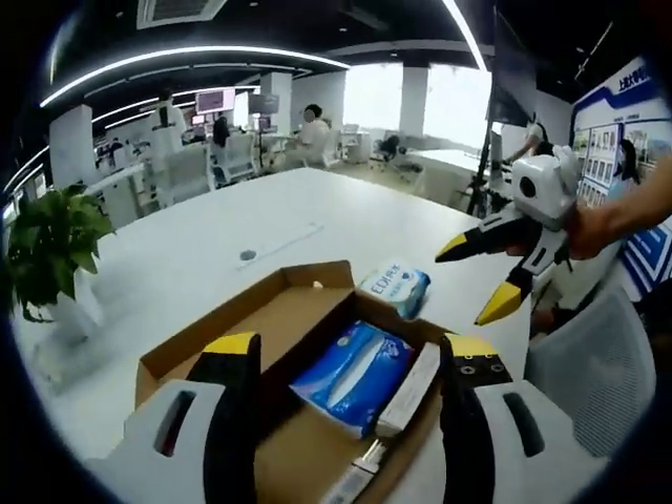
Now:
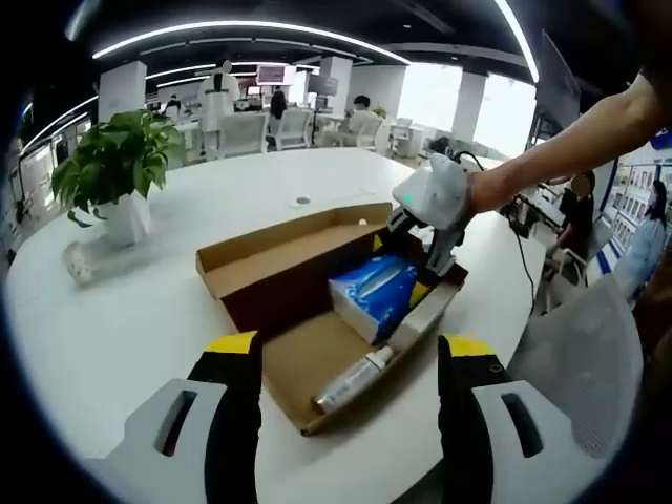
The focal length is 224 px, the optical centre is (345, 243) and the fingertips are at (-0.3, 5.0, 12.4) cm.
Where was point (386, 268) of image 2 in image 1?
[358, 351]
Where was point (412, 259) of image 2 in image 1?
[387, 326]
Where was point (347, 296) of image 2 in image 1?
[317, 406]
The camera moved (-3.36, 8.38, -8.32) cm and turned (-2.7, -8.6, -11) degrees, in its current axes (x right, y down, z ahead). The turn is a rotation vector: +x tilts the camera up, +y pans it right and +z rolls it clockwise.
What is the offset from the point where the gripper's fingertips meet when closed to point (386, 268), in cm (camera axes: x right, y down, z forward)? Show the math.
In image 1: (358, 351)
Lens distortion: too large to triangulate
Depth ≈ 32.1 cm
Right of the camera = (x - centre x) * depth / focal length = (386 - 345) * 32.1 / 224 = 5.9 cm
Down from the camera = (y - centre y) * depth / focal length = (268 - 243) * 32.1 / 224 = 3.6 cm
From the fingertips = (right, down, depth) - fingertips = (5.9, 3.6, 32.1) - (-0.3, 5.0, 12.4) = (6.2, -1.4, 19.7) cm
If I closed now, would that point be between the fingertips? no
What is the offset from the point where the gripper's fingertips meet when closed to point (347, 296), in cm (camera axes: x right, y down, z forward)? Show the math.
In image 1: (317, 406)
Lens distortion: too large to triangulate
Depth ≈ 28.3 cm
Right of the camera = (x - centre x) * depth / focal length = (347 - 345) * 28.3 / 224 = 0.3 cm
Down from the camera = (y - centre y) * depth / focal length = (296 - 243) * 28.3 / 224 = 6.7 cm
From the fingertips = (right, down, depth) - fingertips = (0.3, 6.7, 28.3) - (-0.3, 5.0, 12.4) = (0.6, 1.7, 15.9) cm
If I closed now, would that point be between the fingertips? no
